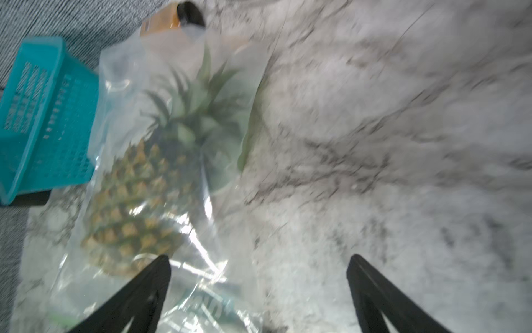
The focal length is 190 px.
The side offset from the fingertips to the pineapple works out to 4 in left.
The distance separating the teal basket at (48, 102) from the fingertips is 16 in.
In the gripper's forward direction, the gap from the tips to the pineapple measures 3 in.
